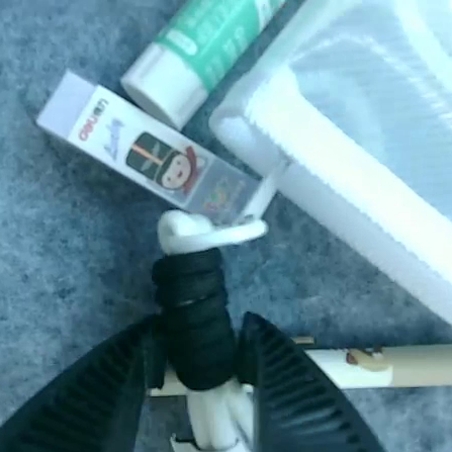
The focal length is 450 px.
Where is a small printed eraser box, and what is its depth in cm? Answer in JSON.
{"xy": [149, 152], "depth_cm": 11.6}
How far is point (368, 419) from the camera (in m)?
0.13
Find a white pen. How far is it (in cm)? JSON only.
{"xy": [189, 288], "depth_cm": 10.8}
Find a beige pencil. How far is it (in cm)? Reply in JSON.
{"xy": [386, 364], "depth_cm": 12.7}
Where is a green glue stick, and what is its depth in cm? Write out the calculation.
Pixel: (203, 40)
Endpoints: (171, 20), (230, 68)
Apparent size = √((230 − 171)² + (68 − 20)²) = 76 px
Physical size ≈ 2.0 cm
Distance = focal length × physical size / apparent size = 450 × 2.0 / 76 = 11.8 cm
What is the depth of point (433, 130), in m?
0.13
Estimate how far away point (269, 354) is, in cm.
10.6
